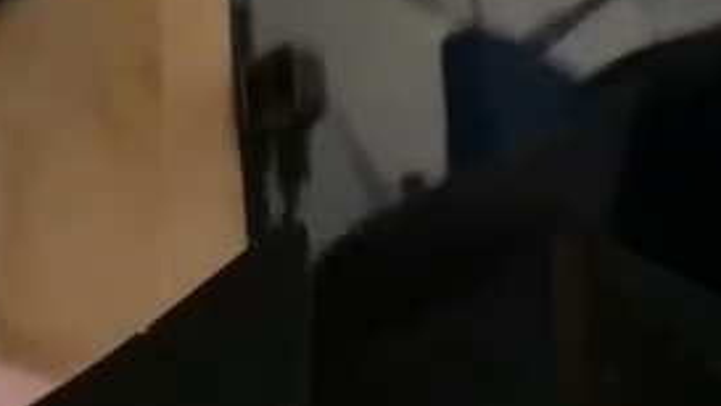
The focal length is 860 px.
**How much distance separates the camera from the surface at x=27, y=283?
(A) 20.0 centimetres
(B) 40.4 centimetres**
B

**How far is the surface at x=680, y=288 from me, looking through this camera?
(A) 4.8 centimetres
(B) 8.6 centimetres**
B

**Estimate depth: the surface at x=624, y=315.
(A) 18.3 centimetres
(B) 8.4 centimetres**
B

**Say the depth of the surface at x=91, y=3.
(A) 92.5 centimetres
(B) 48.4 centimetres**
B

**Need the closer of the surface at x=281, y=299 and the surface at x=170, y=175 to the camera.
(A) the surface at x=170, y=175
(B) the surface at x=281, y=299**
B

